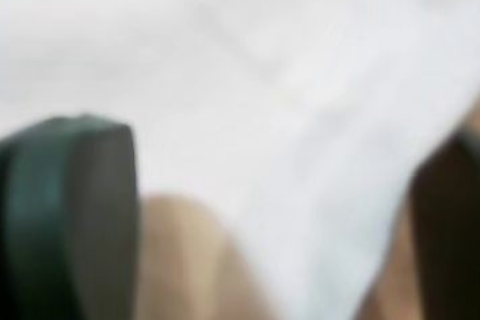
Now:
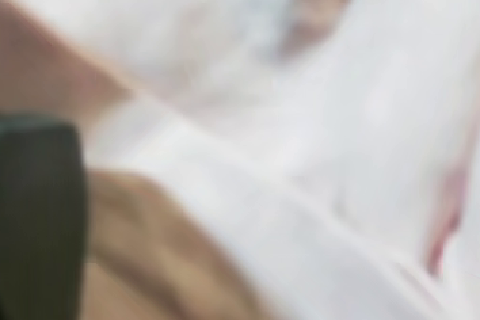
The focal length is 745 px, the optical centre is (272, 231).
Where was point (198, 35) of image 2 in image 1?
out of view
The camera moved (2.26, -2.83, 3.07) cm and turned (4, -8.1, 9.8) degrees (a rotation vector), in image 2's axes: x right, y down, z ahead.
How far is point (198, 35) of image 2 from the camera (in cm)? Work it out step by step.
In image 1: out of view, so can't triangulate
Estimated depth: about 10.9 cm
